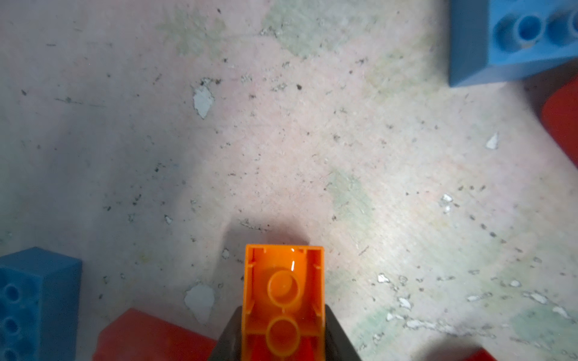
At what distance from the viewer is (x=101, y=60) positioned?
0.332 feet

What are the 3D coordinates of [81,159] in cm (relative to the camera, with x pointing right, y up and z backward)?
(-10.7, 1.7, -10.8)

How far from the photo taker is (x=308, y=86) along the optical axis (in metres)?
0.094

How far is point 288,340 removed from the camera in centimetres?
7.5

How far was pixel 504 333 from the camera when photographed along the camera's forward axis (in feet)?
0.322

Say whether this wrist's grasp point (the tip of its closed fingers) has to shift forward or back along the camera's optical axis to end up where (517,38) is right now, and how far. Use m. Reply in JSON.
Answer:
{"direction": "back", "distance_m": 0.028}

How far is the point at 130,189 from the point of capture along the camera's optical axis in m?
0.107

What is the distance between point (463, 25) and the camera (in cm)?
8.1

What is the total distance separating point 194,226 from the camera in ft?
0.347

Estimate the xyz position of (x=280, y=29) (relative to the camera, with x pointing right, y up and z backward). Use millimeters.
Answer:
(-1, 70, -92)

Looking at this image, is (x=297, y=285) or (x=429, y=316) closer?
(x=297, y=285)

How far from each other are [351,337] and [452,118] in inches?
4.32

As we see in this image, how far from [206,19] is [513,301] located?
19.2 centimetres

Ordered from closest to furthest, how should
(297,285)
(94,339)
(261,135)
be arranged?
1. (297,285)
2. (261,135)
3. (94,339)

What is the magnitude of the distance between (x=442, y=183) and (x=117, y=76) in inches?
6.50

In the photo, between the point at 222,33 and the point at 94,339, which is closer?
the point at 222,33

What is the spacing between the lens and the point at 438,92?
0.089 m

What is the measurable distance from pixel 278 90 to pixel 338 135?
3.5 centimetres

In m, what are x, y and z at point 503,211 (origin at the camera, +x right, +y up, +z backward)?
(0.101, -0.008, -0.093)

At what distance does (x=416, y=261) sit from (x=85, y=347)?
7.55 inches

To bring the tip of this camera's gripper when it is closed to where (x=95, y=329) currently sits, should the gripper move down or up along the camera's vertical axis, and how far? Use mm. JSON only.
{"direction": "down", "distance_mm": 24}

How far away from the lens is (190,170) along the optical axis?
103mm

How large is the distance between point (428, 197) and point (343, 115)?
54 millimetres

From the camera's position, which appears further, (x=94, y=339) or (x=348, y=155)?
(x=94, y=339)

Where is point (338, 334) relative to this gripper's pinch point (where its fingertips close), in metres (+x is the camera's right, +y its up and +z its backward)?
(0.020, 0.003, 0.023)

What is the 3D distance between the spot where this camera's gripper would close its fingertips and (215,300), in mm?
39

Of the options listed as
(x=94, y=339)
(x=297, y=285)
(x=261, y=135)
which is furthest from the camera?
(x=94, y=339)
